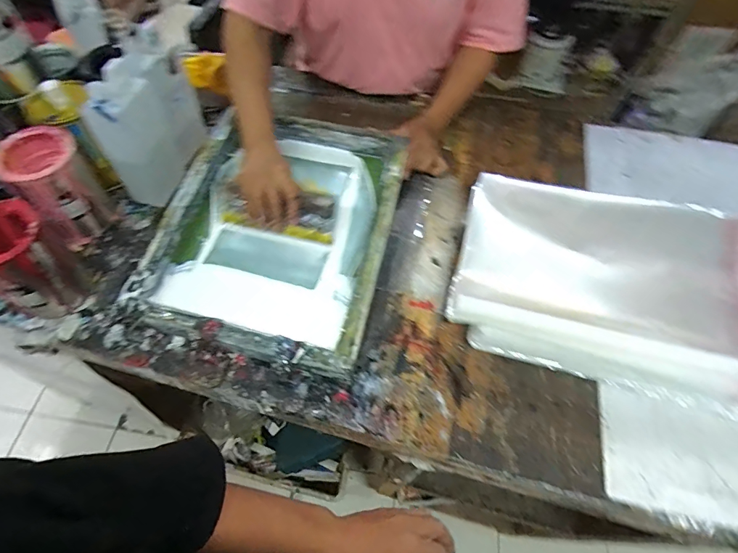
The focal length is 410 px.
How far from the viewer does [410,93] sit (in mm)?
911

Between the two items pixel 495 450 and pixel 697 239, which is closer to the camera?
pixel 495 450

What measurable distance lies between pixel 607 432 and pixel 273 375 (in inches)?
17.82

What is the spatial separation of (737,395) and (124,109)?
0.912 m

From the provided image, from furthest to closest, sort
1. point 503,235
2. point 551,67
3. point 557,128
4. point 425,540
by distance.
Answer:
point 551,67, point 557,128, point 503,235, point 425,540

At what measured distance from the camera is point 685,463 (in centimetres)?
53.8

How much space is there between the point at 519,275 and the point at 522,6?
1.899 feet

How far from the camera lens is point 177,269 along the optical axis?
25.43 inches

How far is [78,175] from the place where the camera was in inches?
22.93

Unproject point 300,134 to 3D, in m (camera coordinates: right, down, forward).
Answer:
(-0.135, -0.275, 0.796)

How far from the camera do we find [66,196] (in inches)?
23.16

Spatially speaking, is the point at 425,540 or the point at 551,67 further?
the point at 551,67

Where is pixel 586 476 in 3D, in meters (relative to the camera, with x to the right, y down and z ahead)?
(0.268, 0.248, 0.522)

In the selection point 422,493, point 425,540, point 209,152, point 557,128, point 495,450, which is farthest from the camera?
point 422,493

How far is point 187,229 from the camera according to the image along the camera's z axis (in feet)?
2.205

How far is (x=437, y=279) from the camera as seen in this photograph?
2.201 feet

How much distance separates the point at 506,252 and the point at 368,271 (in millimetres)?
219

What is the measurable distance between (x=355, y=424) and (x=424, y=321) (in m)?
0.184

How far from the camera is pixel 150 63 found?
2.114 ft

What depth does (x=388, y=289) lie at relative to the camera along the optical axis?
0.651 meters

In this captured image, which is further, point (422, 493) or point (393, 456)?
point (422, 493)

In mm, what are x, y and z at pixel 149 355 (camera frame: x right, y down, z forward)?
(-320, 116, 575)

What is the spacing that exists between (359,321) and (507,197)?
1.087ft
